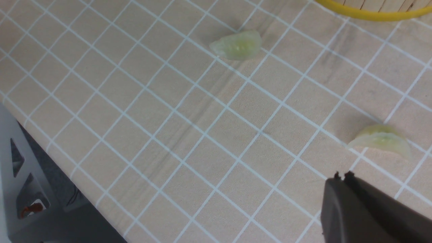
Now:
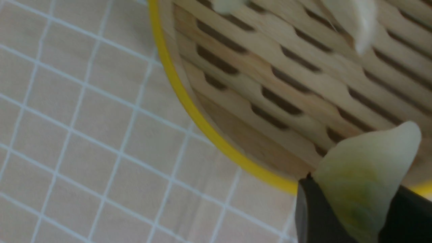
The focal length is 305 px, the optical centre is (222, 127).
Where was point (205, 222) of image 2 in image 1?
[273, 36]
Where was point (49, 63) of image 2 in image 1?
out of view
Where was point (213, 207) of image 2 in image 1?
[281, 26]
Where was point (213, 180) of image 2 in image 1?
[286, 9]
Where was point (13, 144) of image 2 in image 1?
out of view
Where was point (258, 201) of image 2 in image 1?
[314, 26]
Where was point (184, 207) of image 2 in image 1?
[260, 24]
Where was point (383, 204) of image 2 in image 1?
on the gripper
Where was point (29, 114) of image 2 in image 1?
out of view
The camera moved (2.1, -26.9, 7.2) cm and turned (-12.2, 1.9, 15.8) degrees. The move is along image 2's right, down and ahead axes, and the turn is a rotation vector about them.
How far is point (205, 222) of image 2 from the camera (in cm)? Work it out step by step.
Match in image 1: (273, 36)
Lens distortion: small
With the camera's turn undone = (273, 36) rotated by (12.2, -1.9, -15.8) degrees = (229, -50)
Parallax in y = -50 - 222 = -272 px
Pixels from centre = -50 - 127 = -177 px
Depth = (focal length * move down - pixels from centre * move ahead) / parallax = (305 * (-26.9) - (-177) * 7.2) / (-272) = (-8204.5 - (-1274.4)) / (-272) = -6930.1 / (-272) = 25.5 cm
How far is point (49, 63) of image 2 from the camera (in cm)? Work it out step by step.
Match in image 1: out of view, so can't triangulate
Depth by eye: about 26.2 cm
